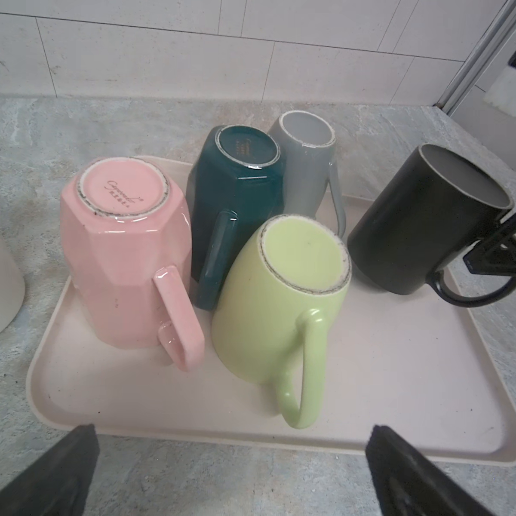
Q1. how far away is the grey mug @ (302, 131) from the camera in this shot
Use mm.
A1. about 246 mm

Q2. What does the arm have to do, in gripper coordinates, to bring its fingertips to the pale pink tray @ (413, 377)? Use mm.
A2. right: 164 mm, down: 102 mm, forward: 126 mm

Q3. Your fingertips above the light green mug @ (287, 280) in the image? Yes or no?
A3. no

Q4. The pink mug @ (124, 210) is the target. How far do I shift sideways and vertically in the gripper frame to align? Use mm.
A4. left: 54 mm, up: 48 mm

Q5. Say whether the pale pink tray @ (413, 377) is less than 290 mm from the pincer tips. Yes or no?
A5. yes

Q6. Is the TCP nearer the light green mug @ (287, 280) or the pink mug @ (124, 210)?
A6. the light green mug

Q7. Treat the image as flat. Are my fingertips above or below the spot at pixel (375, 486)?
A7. above

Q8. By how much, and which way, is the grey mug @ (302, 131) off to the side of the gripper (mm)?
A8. right: 63 mm

